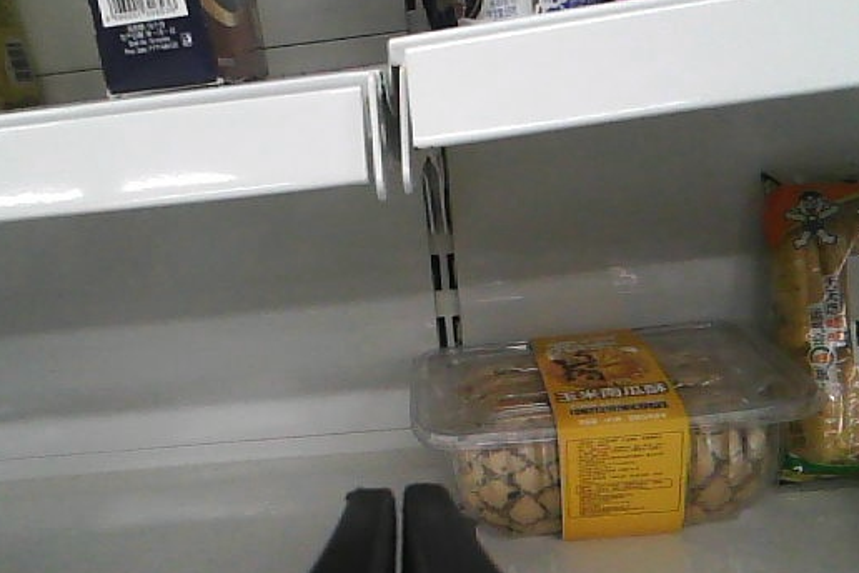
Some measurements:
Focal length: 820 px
Exceeds 10cm in width: the yellow label at 618,427? True or false? -> false
Compute the depth of the snack bag at 851,327 in camera coordinates. (in centimeters) -> approx. 52.9cm
